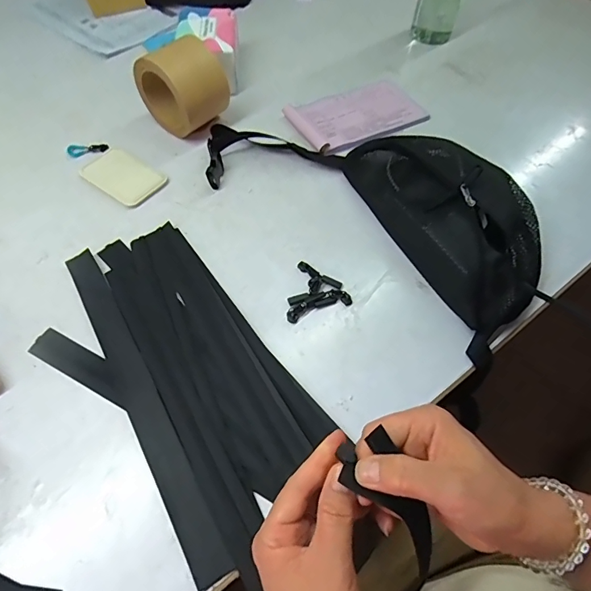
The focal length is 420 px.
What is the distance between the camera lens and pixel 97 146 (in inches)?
22.62

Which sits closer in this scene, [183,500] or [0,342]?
[183,500]

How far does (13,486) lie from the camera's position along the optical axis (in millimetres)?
355

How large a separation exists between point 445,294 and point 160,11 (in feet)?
2.36

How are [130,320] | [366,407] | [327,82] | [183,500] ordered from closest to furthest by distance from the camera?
[183,500], [366,407], [130,320], [327,82]

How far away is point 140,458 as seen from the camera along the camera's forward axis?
0.36m

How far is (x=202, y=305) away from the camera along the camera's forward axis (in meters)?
0.45

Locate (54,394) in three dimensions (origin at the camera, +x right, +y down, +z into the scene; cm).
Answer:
(-22.8, 9.3, 39.8)

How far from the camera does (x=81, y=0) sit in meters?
0.78

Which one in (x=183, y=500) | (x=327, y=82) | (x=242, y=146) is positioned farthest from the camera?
(x=327, y=82)

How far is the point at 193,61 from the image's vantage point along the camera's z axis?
0.52 m

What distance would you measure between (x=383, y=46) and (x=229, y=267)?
1.785 ft

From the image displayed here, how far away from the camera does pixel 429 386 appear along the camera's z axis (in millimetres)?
406

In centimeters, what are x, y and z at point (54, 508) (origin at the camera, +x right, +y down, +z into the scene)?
(-19.9, 17.6, 34.7)

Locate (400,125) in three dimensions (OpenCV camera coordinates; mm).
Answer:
(153, -246, 612)

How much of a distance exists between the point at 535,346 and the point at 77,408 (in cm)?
119.9

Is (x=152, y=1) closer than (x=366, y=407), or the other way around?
(x=366, y=407)

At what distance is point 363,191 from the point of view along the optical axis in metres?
0.53

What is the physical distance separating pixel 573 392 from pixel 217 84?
47.07 inches

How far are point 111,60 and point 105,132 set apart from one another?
159mm

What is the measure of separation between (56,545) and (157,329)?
197 millimetres

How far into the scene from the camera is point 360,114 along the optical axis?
61.6cm

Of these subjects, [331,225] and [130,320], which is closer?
[130,320]
